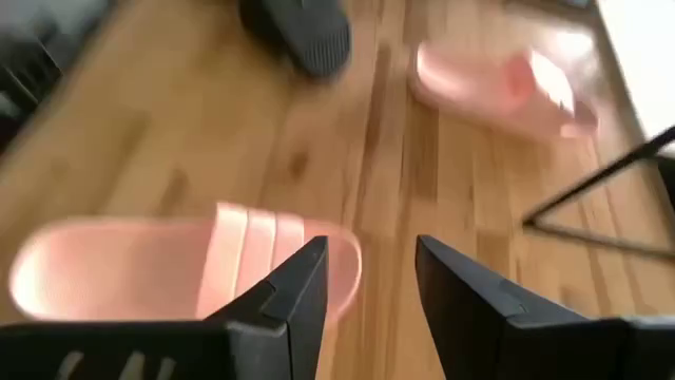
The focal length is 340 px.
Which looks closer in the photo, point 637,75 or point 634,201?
point 634,201

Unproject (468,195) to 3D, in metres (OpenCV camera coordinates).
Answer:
(0.137, 0.006, 0.377)

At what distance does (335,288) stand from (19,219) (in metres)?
0.262

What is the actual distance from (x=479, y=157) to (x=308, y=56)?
22.8 centimetres

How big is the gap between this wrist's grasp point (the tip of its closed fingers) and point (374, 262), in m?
0.218

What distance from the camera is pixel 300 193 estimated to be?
13.14 inches

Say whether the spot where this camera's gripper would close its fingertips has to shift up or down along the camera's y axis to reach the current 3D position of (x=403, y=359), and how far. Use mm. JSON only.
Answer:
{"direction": "down", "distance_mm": 125}

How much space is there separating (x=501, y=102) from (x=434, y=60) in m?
0.106

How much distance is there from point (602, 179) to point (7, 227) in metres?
0.490

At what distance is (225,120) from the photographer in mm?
351

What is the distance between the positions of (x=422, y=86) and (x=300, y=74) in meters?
0.155

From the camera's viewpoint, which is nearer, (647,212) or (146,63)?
(146,63)

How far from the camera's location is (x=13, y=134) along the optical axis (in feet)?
0.975

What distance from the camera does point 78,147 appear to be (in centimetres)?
30.5

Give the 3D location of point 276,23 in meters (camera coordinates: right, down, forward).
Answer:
(-0.073, -0.179, 0.366)

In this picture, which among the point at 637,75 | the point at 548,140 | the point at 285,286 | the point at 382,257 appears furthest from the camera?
the point at 637,75

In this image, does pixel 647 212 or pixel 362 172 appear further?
pixel 647 212

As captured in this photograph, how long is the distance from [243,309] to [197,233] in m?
0.259

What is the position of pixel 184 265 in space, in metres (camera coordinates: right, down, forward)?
(-0.133, 0.062, 0.282)

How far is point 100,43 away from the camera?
1.176 ft

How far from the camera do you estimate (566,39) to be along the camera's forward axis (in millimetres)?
554

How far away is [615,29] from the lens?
0.595 m

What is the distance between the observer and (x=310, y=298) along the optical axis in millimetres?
74

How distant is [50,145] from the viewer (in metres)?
0.300

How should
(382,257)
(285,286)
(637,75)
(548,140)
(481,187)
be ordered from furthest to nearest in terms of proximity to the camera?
1. (637,75)
2. (548,140)
3. (481,187)
4. (382,257)
5. (285,286)

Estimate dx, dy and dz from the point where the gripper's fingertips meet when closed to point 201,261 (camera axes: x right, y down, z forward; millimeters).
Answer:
(-131, 41, 178)

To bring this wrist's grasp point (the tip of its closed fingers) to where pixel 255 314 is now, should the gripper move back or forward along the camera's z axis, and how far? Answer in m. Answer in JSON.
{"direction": "back", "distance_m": 0.049}
